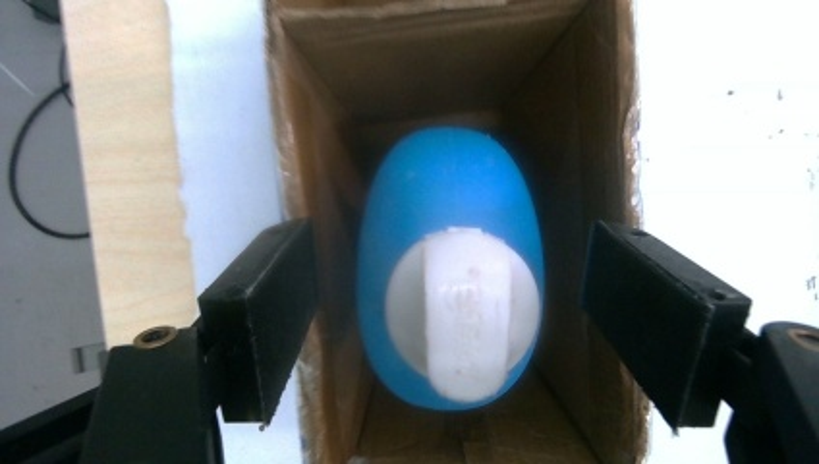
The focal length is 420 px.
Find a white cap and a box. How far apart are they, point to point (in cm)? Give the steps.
White cap: pixel (462, 290), depth ≈ 8.0 cm
Box: pixel (512, 68), depth ≈ 17.5 cm
Gap across the image ≈ 8.6 cm
Depth gap = 17.5 - 8.0 = 9.5 cm
Straight-line distance = sqrt(gap across the image^2 + depth gap^2) = sqrt(8.6^2 + 9.5^2) = 12.8 cm
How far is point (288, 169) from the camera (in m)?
0.12
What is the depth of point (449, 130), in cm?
12.8
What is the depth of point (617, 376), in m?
0.11
